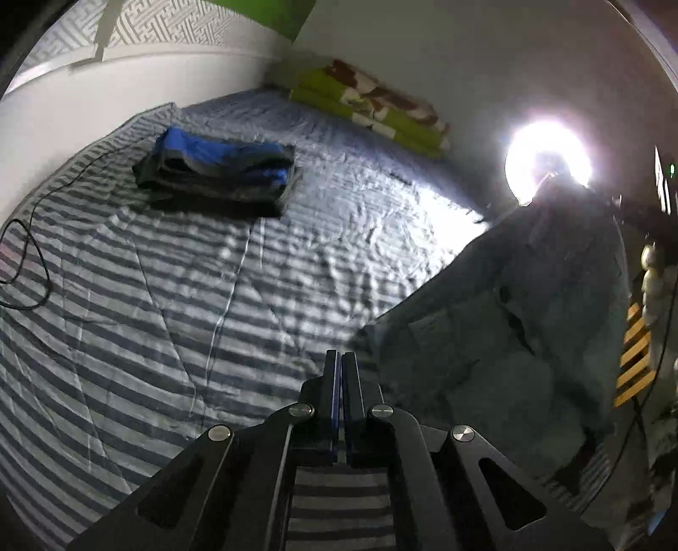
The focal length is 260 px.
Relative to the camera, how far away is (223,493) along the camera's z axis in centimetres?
4.3

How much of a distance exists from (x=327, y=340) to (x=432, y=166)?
1211 mm

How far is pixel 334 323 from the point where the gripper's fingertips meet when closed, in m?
0.159

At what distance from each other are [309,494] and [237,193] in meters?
0.349

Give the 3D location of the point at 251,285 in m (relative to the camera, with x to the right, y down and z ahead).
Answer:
(-0.098, -0.001, 0.275)

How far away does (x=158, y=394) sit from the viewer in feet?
0.528

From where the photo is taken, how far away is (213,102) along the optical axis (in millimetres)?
690

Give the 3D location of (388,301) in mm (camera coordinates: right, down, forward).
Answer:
(64, 20, 349)

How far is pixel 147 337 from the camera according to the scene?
185 millimetres

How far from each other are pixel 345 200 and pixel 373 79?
1130 mm

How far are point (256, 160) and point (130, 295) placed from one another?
25.0 cm

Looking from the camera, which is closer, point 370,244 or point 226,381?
point 226,381

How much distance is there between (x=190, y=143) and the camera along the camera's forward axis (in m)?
0.319

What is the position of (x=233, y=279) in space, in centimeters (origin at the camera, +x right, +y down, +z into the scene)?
(-11.8, -0.8, 26.9)

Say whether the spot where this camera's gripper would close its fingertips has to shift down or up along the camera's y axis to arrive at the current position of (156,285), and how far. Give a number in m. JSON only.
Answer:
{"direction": "up", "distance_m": 0.035}

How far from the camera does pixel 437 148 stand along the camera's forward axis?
4.277 feet

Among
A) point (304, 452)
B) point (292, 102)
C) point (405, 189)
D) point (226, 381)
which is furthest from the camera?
point (292, 102)

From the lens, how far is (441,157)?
1.347 meters

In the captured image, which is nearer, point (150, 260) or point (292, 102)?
point (150, 260)

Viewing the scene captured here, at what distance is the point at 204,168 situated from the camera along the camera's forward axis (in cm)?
30.1

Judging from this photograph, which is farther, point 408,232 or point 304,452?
point 408,232

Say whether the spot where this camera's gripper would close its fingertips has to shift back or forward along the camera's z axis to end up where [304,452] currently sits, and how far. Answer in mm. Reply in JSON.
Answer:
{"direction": "back", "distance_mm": 69}

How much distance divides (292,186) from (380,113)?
1100mm

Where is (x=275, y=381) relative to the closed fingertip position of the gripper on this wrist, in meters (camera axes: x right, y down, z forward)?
(-0.059, 0.051, 0.087)

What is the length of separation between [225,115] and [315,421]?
0.861 m

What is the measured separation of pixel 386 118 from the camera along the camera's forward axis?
1.185m

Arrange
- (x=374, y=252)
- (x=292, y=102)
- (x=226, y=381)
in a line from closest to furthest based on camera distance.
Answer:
(x=226, y=381) < (x=374, y=252) < (x=292, y=102)
